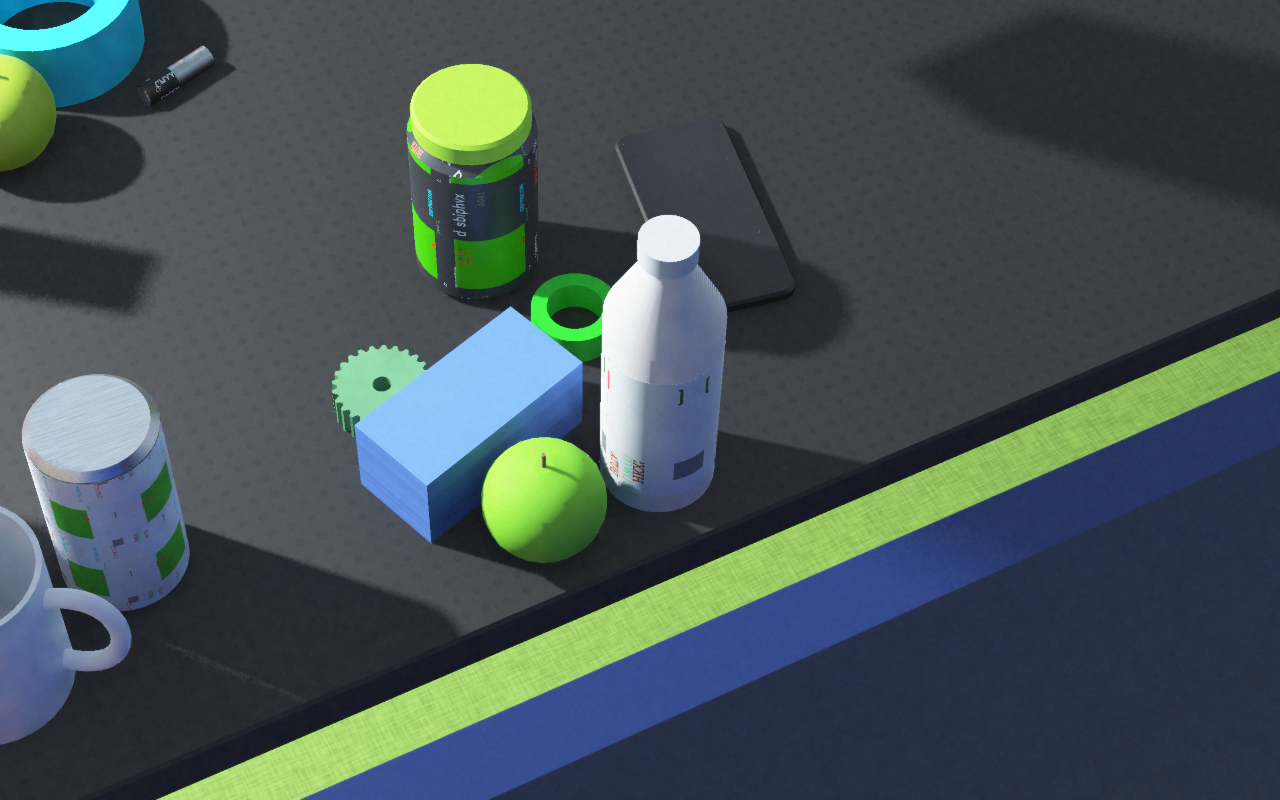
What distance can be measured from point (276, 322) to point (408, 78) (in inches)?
8.10

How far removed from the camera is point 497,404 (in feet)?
4.058

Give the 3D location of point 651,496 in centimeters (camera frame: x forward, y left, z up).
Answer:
(125.0, -0.6, -5.1)

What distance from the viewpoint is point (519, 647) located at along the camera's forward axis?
2194 millimetres

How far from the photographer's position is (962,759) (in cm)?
67.9

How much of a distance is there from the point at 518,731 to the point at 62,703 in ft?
2.202

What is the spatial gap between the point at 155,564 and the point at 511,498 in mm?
183

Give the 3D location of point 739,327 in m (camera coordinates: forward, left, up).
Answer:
(1.341, -0.057, 0.041)

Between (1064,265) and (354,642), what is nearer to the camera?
(354,642)

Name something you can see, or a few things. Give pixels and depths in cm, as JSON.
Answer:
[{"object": "mug", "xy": [42, 634], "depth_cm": 113.1}, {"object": "battery", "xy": [175, 75], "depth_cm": 143.3}]

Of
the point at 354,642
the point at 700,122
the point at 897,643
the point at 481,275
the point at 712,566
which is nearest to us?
the point at 897,643

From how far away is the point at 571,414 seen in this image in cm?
128.2

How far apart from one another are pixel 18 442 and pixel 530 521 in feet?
0.970

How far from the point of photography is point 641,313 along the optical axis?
1.151 m

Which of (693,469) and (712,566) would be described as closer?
(693,469)

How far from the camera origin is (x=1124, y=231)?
1393 millimetres

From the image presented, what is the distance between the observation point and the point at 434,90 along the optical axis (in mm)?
1272

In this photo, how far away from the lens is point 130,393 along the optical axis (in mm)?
1148
